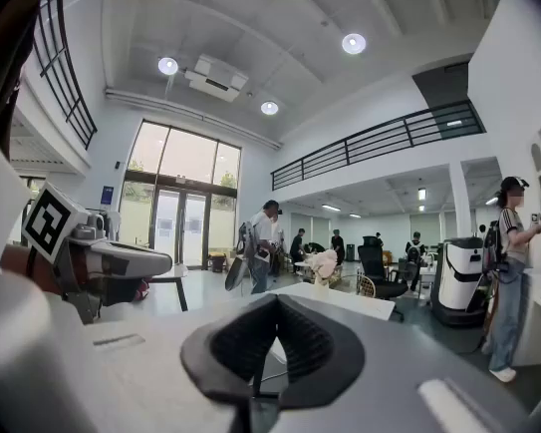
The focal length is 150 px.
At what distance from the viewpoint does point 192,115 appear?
4.081 m

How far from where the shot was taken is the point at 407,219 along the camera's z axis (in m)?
5.240

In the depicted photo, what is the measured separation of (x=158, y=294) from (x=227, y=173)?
4272 mm

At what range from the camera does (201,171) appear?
4.749m

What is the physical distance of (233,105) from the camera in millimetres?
4801

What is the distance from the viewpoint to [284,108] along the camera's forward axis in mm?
4922

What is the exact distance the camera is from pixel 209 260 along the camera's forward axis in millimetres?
4661

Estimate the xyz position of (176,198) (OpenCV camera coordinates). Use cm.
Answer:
(-291.3, -58.1, 428.2)

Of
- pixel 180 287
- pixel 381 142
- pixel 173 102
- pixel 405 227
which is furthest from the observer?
pixel 405 227

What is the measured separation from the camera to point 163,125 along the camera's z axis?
13.195 feet

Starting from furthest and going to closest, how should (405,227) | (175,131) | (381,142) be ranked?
(405,227) > (175,131) > (381,142)

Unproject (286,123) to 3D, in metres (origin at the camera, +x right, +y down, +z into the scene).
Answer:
(0.586, -3.616, 5.288)

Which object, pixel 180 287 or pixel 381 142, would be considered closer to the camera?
pixel 180 287

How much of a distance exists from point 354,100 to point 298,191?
10.574 ft

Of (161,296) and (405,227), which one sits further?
(405,227)

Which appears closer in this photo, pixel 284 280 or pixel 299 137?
pixel 284 280

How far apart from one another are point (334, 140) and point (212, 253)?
508.8 cm

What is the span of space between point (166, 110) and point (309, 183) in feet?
16.479

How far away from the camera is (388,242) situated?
5900 mm

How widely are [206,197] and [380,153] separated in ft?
16.720

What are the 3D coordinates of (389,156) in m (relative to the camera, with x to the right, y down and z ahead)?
(2.459, -1.284, 2.511)

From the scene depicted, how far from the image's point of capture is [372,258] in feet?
6.356

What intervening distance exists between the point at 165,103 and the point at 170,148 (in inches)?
55.74
